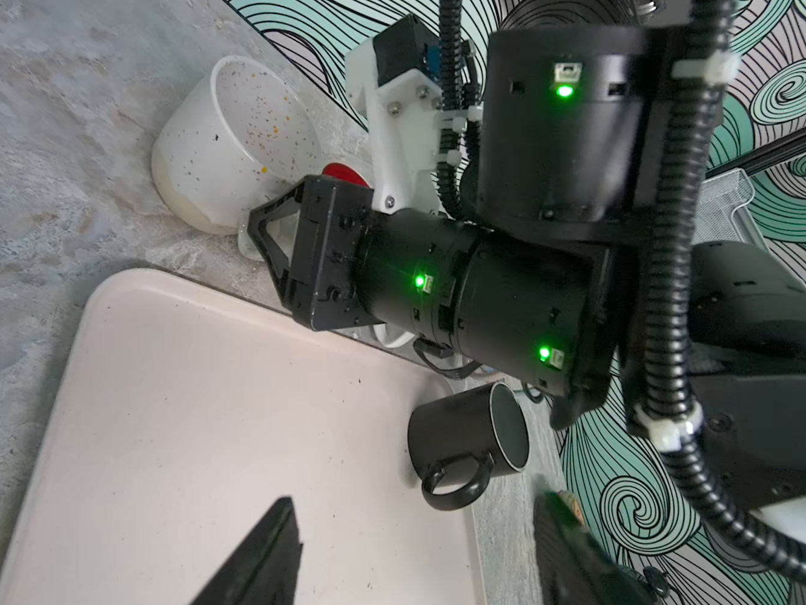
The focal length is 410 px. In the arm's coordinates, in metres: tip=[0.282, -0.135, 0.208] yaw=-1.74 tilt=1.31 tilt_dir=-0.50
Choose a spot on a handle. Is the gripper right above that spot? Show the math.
Handle: at (466, 493)
Where the gripper would land: (79, 581)
Offset right in the picture: about 0.234 m
Offset up in the picture: about 0.068 m
Picture right, in the arm's axes = (cos(yaw), sin(yaw)) = (cos(-1.74), sin(-1.74)) = (-0.168, -0.986)
Picture up, in the arm's axes = (-sin(yaw), cos(yaw)) = (0.986, -0.168)
Move = offset right * picture right + offset up * picture up = 0.234 * (-0.168, -0.986) + 0.068 * (0.986, -0.168) = (0.028, -0.242) m
Target = tip + move = (0.282, -0.135) + (0.028, -0.242) = (0.310, -0.377) m
Length of the move = sqrt(0.028^2 + (-0.242)^2) = 0.244 m
Lined up (within 0.02 m)? 0.244 >= 0.02, so no
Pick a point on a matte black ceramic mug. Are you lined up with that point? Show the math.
Matte black ceramic mug: at (466, 430)
Where the gripper would land: (79, 581)
Offset right in the picture: about 0.241 m
Offset up in the picture: about 0.119 m
Picture right, in the arm's axes = (cos(yaw), sin(yaw)) = (cos(-1.74), sin(-1.74)) = (-0.168, -0.986)
Picture up, in the arm's axes = (-sin(yaw), cos(yaw)) = (0.986, -0.168)
Move = offset right * picture right + offset up * picture up = 0.241 * (-0.168, -0.986) + 0.119 * (0.986, -0.168) = (0.077, -0.258) m
Target = tip + move = (0.282, -0.135) + (0.077, -0.258) = (0.359, -0.393) m
Length of the move = sqrt(0.077^2 + (-0.258)^2) = 0.269 m
Lined up (within 0.02 m)? 0.269 >= 0.02, so no
